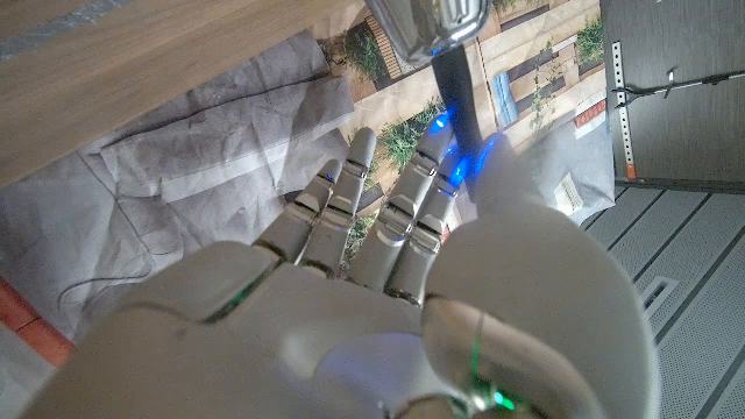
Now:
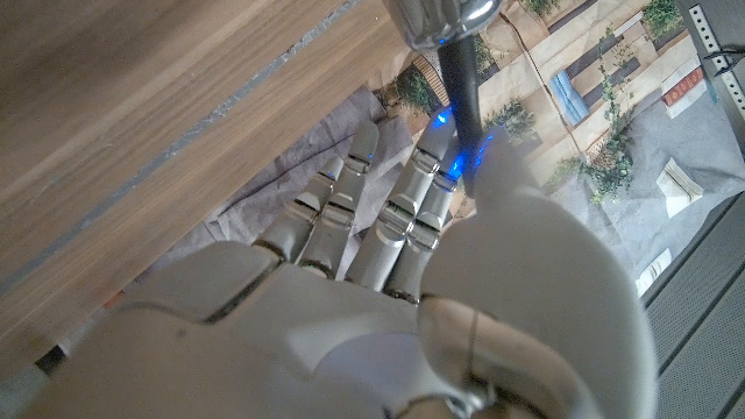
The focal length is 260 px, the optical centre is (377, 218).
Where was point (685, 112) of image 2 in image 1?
[586, 135]
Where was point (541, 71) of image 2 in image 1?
[487, 67]
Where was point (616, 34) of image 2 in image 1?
[553, 50]
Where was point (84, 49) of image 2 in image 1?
out of view
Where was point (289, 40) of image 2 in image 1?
out of view
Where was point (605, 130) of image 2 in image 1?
[527, 138]
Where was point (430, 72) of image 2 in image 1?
[382, 37]
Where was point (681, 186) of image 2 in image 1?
[570, 198]
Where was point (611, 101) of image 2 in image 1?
[537, 112]
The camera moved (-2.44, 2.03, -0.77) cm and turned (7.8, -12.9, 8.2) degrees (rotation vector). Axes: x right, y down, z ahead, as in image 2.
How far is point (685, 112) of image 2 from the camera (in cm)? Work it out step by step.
Same point in image 1: (586, 135)
Lens distortion: small, but non-square pixels can throw off triangulation
Depth by eye ≈ 70.2 cm
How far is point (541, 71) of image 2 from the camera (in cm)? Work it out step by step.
Same point in image 1: (487, 67)
Lens distortion: small, but non-square pixels can throw off triangulation
Depth by eye ≈ 60.5 cm
